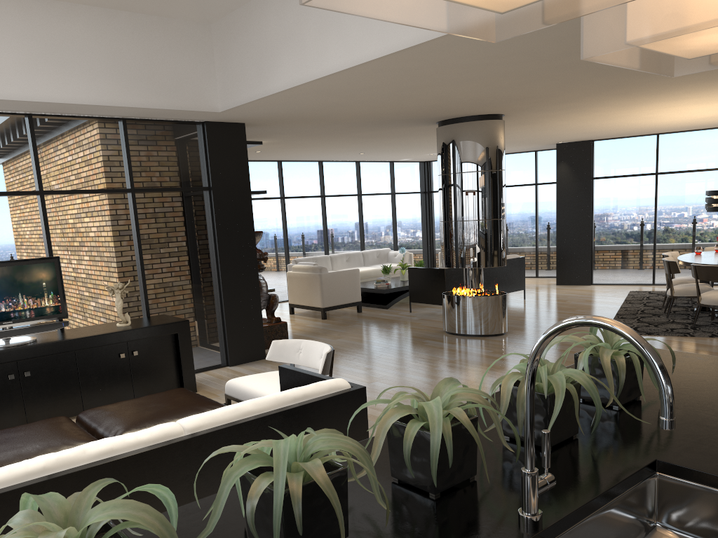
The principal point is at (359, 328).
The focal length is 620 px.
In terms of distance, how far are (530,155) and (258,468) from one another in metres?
13.4

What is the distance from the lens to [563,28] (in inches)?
153

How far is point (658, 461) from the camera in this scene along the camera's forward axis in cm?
146

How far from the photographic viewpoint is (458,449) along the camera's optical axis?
4.45 ft

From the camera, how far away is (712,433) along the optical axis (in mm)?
1592

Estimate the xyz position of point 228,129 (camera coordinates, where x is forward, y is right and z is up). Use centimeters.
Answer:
(685, -144, 220)

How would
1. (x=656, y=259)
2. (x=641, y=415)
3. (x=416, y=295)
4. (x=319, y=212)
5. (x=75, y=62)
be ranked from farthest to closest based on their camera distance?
(x=319, y=212), (x=656, y=259), (x=416, y=295), (x=75, y=62), (x=641, y=415)

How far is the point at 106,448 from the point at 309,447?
169 centimetres

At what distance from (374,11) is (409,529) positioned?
3.28 ft

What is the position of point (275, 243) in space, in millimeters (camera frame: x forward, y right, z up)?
(12123, -1627, 1663)

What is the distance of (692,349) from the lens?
669 centimetres

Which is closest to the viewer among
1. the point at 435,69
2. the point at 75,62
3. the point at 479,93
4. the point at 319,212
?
the point at 435,69

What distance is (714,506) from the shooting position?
54.0 inches

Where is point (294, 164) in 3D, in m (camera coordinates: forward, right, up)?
(12.21, -1.27, 3.22)

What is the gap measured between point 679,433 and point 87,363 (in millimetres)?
5141

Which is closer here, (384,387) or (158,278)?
(384,387)

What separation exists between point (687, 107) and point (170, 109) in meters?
6.35

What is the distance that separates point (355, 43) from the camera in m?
4.51

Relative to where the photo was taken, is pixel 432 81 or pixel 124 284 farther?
pixel 124 284

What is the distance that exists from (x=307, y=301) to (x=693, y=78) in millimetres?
6226

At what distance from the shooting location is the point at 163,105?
229 inches

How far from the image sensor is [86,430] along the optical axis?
406cm
